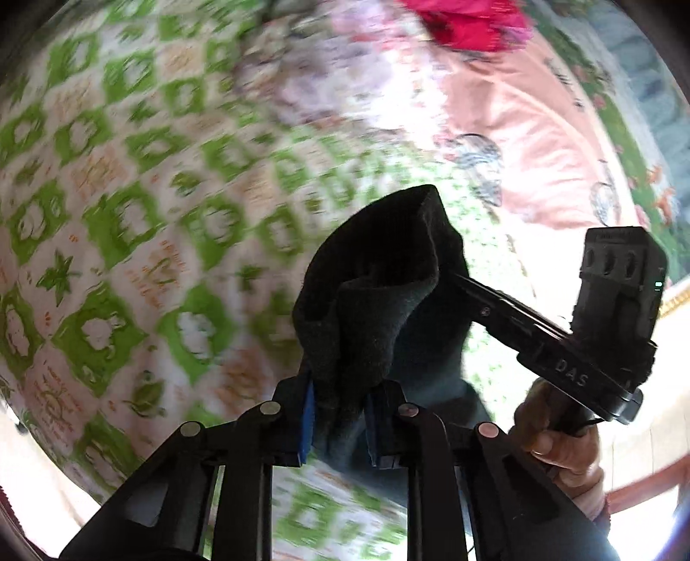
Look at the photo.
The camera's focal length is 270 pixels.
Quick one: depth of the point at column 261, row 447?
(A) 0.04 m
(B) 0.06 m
(B)
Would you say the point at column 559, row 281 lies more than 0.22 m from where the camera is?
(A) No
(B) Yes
(B)
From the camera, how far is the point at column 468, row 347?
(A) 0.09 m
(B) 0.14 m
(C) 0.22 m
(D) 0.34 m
(D)
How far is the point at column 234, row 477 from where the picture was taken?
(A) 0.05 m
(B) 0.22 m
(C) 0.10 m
(A)
